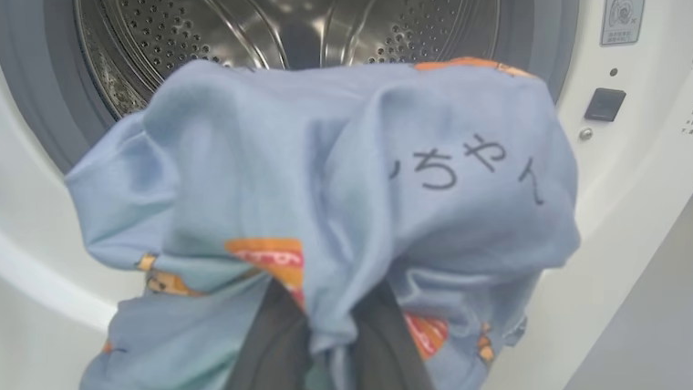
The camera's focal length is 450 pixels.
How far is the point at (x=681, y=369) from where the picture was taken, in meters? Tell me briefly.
0.683 m or so.
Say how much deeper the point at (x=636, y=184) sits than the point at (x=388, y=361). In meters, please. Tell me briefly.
Close to 0.239 m.
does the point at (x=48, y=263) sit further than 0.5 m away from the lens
nope
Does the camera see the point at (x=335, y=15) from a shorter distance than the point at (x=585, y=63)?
nope
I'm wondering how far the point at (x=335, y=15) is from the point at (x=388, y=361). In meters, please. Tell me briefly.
~0.493 m
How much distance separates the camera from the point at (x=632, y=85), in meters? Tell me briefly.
I'd say 0.279 m.
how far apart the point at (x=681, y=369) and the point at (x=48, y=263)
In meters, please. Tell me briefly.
0.830 m
